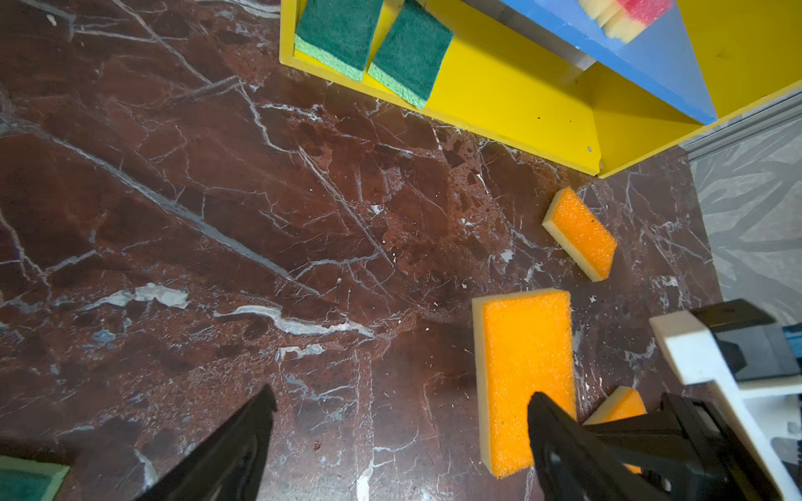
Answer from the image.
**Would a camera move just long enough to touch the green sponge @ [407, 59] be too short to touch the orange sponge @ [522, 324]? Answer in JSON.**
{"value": "no"}

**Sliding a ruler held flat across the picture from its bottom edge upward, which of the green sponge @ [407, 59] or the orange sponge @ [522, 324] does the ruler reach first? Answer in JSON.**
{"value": "the orange sponge"}

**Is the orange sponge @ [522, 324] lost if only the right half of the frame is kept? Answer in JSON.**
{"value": "no"}

